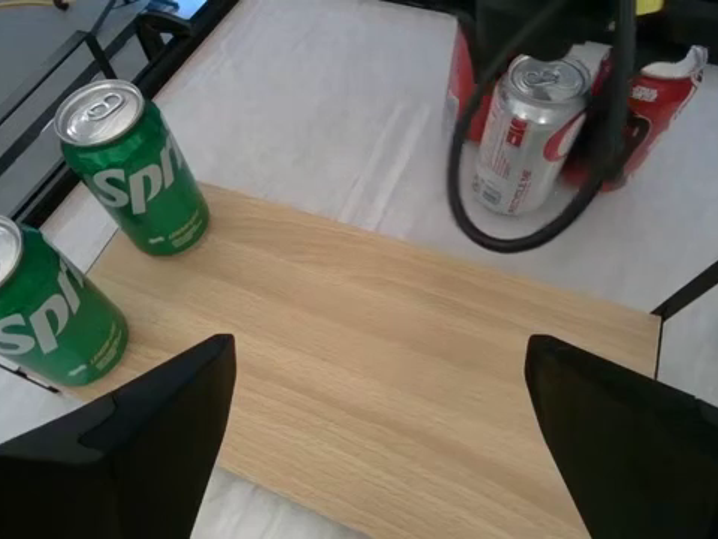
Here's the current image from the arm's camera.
how far away is the spot at x=195, y=246 from the spot at x=681, y=72
Report lengths in centimetres.
about 37.3 centimeters
Of the spot at x=428, y=213 and the spot at x=681, y=72, which sits deeper in the scene?
the spot at x=428, y=213
Give the range difference of the spot at x=380, y=141 relative to the spot at x=561, y=244. Report lengths in centimetres.
about 6.9 centimeters
what depth is the spot at x=584, y=159 at
Report lengths in centimetres.
about 42.6 centimeters
Tell me how far into the scene the spot at x=112, y=509 sits, measured from the camera. Report lengths in centimetres.
about 5.8 centimeters
Depth estimate for the spot at x=195, y=246, please. Report lengths in centimetres.
about 37.8 centimeters
What distance is there between the spot at x=428, y=213 and the spot at x=112, y=509 in centimetres?
about 41.5 centimeters
